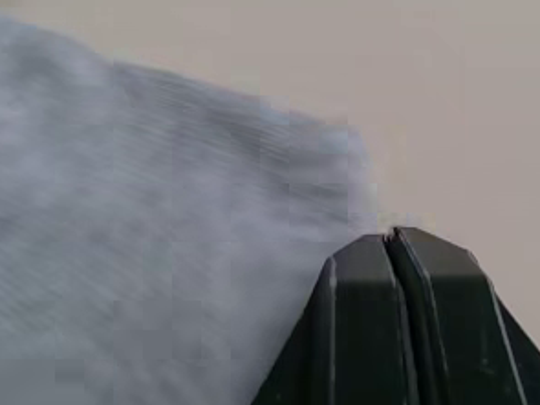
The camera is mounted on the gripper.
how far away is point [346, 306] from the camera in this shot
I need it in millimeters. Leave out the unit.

69

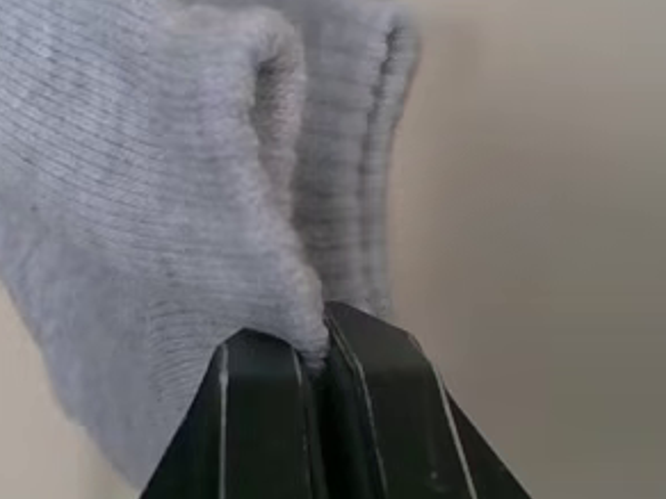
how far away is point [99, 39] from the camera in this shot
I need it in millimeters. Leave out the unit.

104

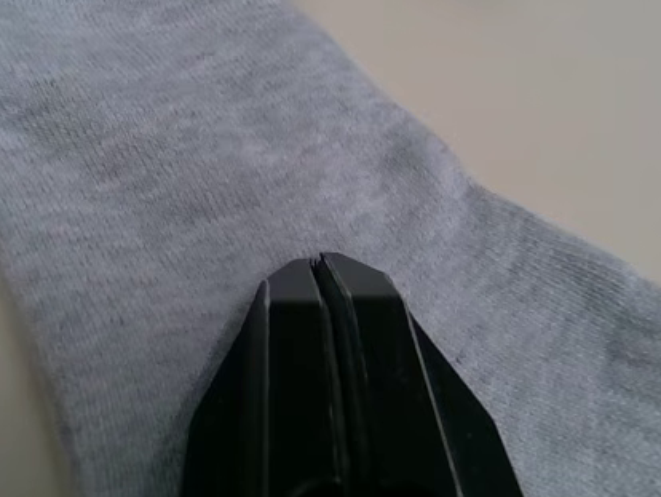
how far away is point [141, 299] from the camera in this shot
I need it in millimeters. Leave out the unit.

88

